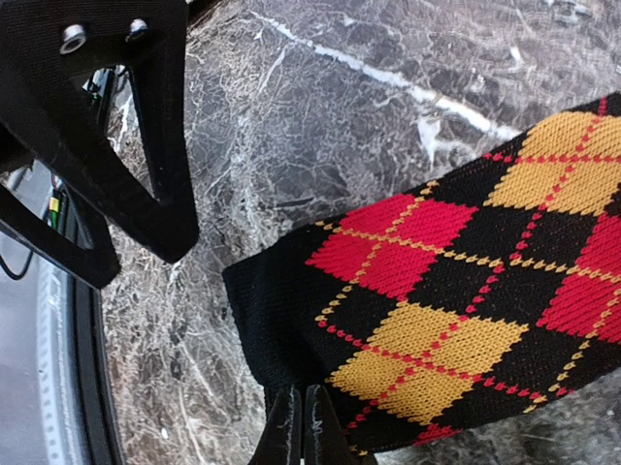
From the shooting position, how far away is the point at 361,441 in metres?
0.084

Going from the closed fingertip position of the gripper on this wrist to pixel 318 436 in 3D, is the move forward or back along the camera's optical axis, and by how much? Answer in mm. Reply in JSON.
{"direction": "back", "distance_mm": 27}

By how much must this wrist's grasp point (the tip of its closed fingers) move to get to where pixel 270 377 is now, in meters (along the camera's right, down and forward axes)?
(-0.011, -0.004, 0.010)

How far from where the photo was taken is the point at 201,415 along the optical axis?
0.119 m

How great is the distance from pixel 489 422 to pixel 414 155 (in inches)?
3.56

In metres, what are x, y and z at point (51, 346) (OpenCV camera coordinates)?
(-0.199, 0.090, 0.203)

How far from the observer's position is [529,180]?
0.275 feet

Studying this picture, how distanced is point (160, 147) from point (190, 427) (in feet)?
0.368

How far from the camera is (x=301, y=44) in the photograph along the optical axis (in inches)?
6.73

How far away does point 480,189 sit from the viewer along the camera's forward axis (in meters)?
0.092

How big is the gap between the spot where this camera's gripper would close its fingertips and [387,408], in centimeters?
2.6

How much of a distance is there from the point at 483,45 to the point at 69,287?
0.307 metres

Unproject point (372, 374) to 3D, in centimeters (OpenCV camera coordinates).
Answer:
(2.1, 4.1, 9.0)

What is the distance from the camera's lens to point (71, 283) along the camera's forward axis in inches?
8.61

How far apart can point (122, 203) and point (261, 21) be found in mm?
199

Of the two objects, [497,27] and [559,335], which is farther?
[497,27]

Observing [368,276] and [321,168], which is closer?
[368,276]

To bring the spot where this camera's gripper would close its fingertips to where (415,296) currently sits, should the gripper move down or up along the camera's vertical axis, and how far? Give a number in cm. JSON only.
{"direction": "up", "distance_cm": 3.4}

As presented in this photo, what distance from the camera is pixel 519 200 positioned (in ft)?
0.276

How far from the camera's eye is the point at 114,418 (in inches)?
5.71

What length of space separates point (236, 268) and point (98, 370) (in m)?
0.128

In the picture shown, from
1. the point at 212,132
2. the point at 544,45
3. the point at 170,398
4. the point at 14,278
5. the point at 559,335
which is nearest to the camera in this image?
the point at 559,335

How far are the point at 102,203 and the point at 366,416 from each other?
0.091 metres

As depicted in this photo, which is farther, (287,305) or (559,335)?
(287,305)

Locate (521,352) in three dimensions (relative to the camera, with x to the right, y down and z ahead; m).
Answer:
(0.058, 0.031, 0.070)

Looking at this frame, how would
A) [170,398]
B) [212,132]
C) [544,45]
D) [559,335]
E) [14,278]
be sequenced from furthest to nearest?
[14,278]
[212,132]
[170,398]
[544,45]
[559,335]

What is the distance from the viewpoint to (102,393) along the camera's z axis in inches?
6.21
